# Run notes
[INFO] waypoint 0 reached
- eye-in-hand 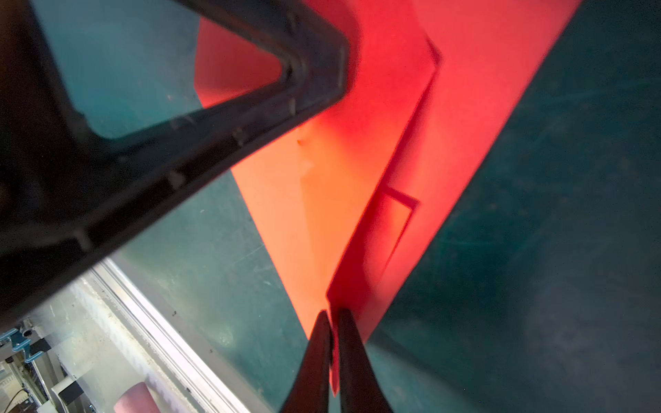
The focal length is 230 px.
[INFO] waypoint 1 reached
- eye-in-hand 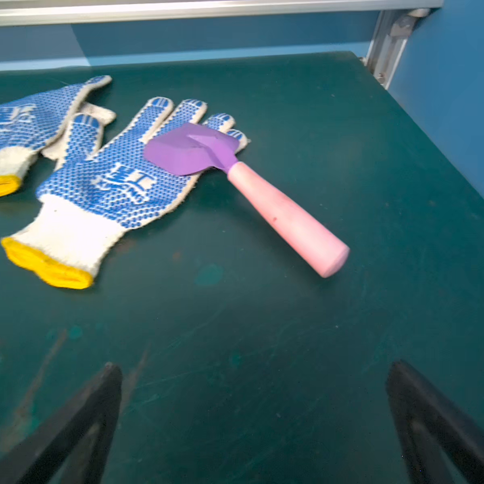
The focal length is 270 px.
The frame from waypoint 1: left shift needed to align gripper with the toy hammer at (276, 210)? no
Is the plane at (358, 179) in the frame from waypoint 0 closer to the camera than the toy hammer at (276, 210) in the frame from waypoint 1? yes
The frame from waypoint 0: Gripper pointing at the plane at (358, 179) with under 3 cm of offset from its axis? no
